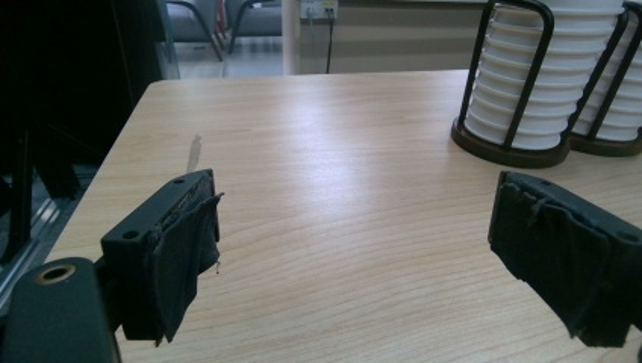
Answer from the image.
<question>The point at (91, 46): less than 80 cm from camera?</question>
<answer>no</answer>
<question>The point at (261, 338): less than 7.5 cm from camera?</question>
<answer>no</answer>
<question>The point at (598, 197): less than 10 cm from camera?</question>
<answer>no</answer>
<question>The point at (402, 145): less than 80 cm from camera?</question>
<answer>yes</answer>
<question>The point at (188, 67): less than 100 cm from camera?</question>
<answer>no</answer>
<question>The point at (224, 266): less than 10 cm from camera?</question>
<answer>no</answer>
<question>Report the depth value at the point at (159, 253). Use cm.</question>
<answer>Somewhere near 6.8 cm.</answer>
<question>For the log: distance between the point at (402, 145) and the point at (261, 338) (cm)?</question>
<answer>Straight line: 23.0 cm.</answer>
